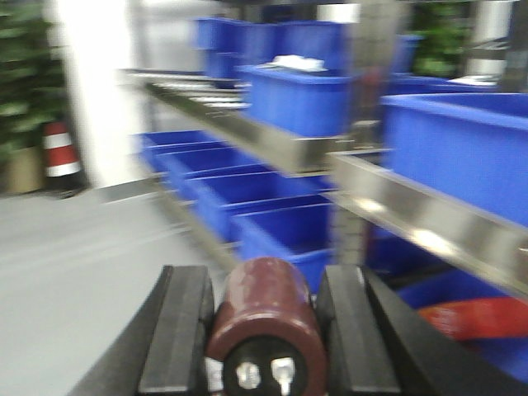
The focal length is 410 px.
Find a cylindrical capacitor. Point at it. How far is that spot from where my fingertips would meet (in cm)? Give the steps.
Where the fingertips would meet: pixel (263, 286), depth ≈ 12.0 cm
Cylindrical capacitor: pixel (266, 341), depth ≈ 8.2 cm
Ahead = object depth − fingertip depth = 8.2 − 12.0 = -3.8 cm
Right of the fingertips ≈ 0.1 cm
Down from the fingertips ≈ 0.1 cm
Straight-line distance = √(ahead² + right² + down²) = √((-3.8)² + 0.1² + 0.1²) = 3.8 cm
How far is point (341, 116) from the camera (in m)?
1.077
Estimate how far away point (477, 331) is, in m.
1.012
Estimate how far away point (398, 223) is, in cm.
77.5
